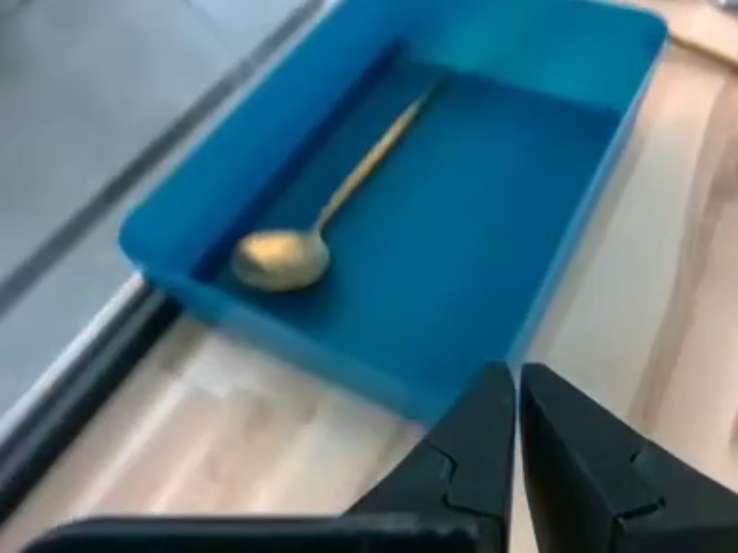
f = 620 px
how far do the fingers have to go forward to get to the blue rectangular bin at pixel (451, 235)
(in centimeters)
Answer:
About 23.7 centimeters
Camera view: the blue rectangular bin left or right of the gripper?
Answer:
Left
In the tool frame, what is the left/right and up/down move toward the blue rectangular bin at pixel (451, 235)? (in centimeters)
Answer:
Left 1.6 centimeters, then down 3.9 centimeters
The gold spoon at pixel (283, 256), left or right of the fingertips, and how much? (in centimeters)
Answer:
Left 9.9 centimeters
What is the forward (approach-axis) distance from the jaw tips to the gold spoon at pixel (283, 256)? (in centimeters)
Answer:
About 19.8 centimeters
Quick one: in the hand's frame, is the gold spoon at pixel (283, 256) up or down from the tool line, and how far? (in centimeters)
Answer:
Down 3.9 centimeters
